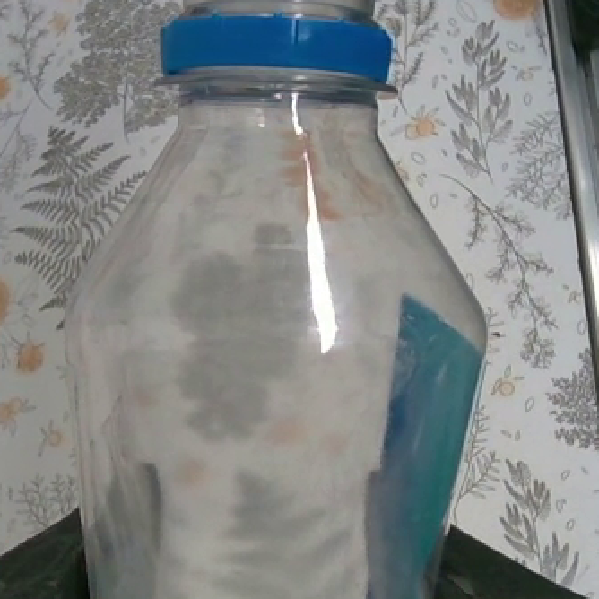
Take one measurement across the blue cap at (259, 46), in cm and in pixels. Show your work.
Physical span ≈ 2.8 cm
Edges: (161, 43), (391, 51)
Apparent span = sqrt((391 - 161)^2 + (51 - 43)^2) = 230 px
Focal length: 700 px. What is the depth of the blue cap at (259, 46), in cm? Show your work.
Depth = focal length * physical span / apparent span = 700 * 2.8 / 230 = 8.5 cm
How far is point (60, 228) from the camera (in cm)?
47.2
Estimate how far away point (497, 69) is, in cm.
42.7
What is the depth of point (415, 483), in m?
0.09
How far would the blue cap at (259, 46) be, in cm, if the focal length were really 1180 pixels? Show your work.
Depth = focal length * physical span / apparent span = 1180 * 2.8 / 230 = 14.4 cm
